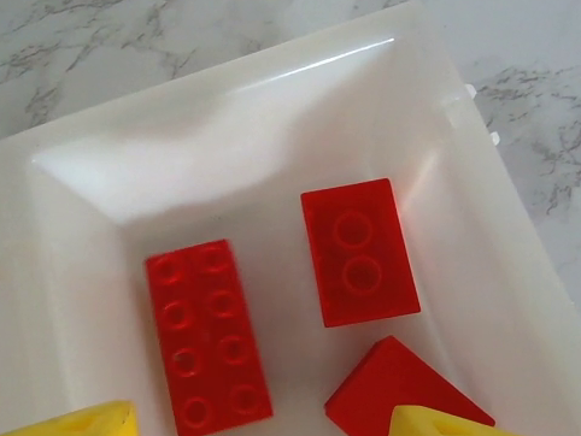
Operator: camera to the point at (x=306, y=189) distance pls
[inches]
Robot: ~7.6 inches.
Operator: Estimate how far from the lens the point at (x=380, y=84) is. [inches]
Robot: ~5.3 inches.
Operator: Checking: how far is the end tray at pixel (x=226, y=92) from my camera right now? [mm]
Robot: ~122 millimetres.
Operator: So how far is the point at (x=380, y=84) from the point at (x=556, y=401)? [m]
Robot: ~0.088 metres.
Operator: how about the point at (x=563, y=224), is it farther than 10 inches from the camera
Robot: No.
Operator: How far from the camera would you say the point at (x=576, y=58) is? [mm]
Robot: ~211 millimetres.
